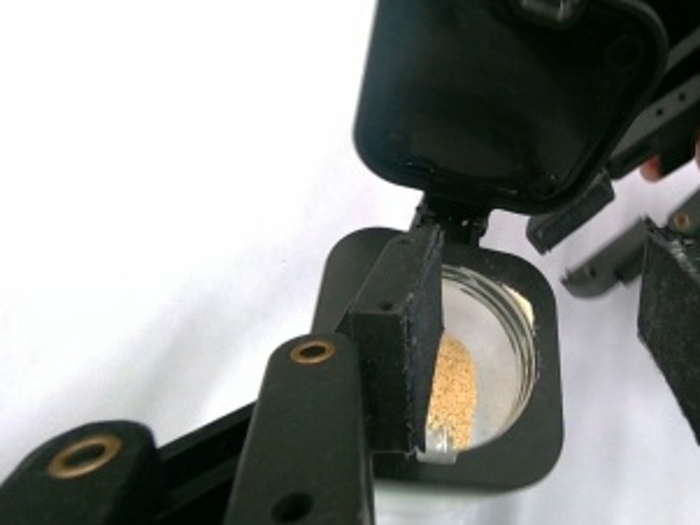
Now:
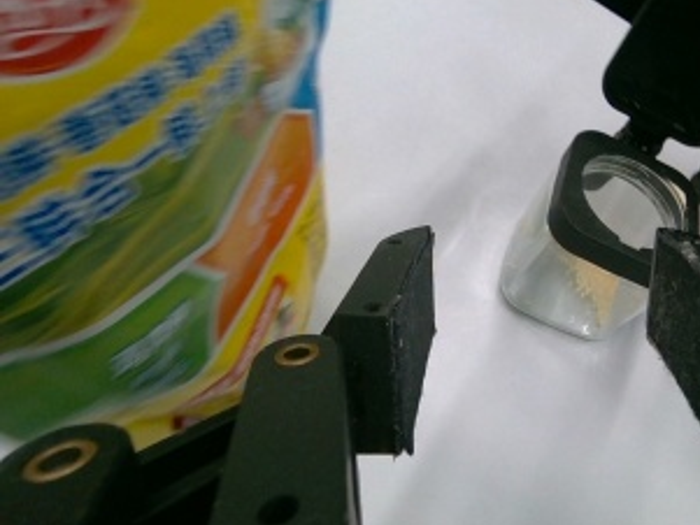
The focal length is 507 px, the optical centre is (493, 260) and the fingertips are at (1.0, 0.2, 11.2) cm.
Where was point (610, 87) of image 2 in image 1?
[373, 150]
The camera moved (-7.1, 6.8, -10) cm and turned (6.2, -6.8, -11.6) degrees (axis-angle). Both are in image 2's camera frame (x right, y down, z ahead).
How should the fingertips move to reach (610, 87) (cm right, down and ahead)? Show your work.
Same point in image 1: (373, 150)
Lens distortion: small
Corrected for the turn = (373, 150) rotated by (-6.2, 6.8, 11.6) degrees = (454, 193)
Parallax in x = 454 - 610 = -156 px
Pixels from centre = 454 - 493 = -39 px
Depth = (focal length · move right - pixels from centre · move ahead) / parallax = (507 · (-7.1) - (-39) · (-10)) / (-156) = (-3599.7 - 390) / (-156) = -3989.7 / (-156) = 25.6 cm
Right of the camera = (x - centre x) · depth / focal length = (610 - 493) · 25.6 / 507 = 5.9 cm
Down from the camera = (y - centre y) · depth / focal length = (87 - 260) · 25.6 / 507 = -8.7 cm
Offset = (right, down, depth) - fingertips = (5.9, -8.7, 25.6) - (1.0, 0.2, 11.2) = (4.9, -8.9, 14.4) cm
Between the fingers? no
